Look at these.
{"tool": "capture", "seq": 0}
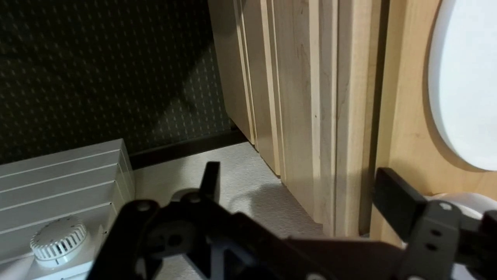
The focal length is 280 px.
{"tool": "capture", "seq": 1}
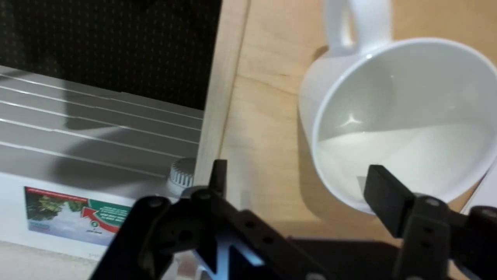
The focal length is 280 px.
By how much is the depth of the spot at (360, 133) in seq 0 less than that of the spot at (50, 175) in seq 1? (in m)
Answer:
0.113 m
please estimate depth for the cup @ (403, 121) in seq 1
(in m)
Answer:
0.210 m
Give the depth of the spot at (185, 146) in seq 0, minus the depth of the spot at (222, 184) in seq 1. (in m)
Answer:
0.784 m
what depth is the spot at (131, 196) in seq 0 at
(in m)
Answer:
0.679 m
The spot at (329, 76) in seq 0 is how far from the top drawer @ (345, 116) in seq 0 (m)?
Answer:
0.044 m
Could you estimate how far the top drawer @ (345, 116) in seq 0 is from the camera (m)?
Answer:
0.274 m
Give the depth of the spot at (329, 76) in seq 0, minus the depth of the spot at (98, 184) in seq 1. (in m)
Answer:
-0.114 m
